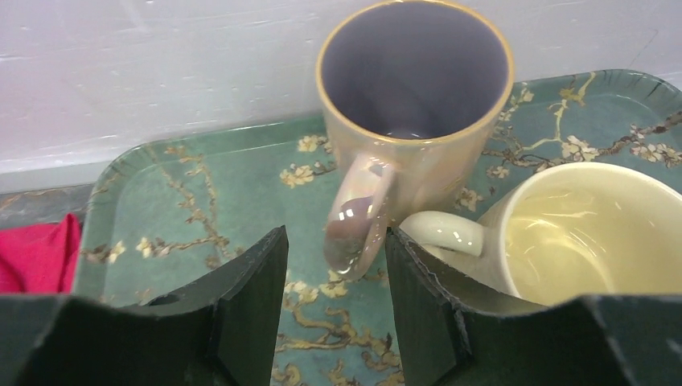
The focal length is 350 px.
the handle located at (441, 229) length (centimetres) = 3.8
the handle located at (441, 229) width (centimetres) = 1.7
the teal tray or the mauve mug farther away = teal tray
